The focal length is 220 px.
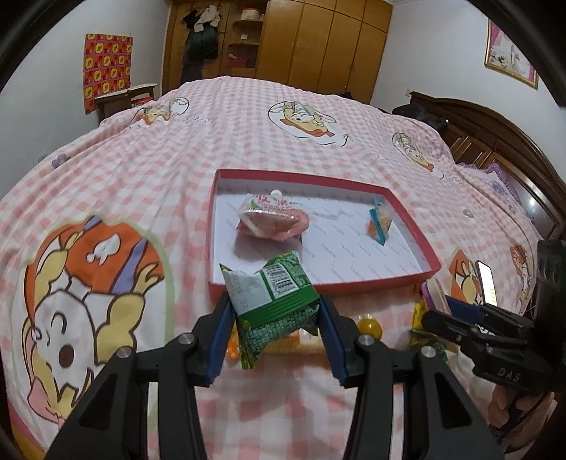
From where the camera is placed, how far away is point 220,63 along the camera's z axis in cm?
227.5

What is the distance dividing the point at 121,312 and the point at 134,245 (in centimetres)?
7.5

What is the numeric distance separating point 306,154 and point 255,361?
0.454m

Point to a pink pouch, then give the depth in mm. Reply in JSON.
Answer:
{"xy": [272, 221], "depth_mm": 205}

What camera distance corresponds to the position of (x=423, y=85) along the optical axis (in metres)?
1.383

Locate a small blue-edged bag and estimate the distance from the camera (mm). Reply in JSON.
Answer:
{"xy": [380, 223], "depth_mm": 270}

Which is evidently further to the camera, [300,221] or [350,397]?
[300,221]

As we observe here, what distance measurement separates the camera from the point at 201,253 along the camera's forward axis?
0.215 metres

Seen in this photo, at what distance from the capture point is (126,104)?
1313 mm

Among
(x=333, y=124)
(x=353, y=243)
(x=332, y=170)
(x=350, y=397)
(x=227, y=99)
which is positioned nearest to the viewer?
(x=350, y=397)

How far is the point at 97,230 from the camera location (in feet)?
0.601

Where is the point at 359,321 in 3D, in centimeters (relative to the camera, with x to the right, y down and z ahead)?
(8.5, 7.8, 19.2)

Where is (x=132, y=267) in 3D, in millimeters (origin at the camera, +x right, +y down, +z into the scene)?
(-137, 25, 177)

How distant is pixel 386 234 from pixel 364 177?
7.32 inches

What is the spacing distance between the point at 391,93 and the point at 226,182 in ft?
9.374

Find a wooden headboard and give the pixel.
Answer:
(495, 142)

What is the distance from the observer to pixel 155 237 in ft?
0.653

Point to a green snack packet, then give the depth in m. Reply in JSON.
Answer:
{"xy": [274, 301], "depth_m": 0.099}

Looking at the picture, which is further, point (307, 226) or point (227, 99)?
point (227, 99)

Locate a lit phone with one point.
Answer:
[486,283]

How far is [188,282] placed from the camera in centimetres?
18.5

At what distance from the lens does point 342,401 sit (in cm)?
13.8
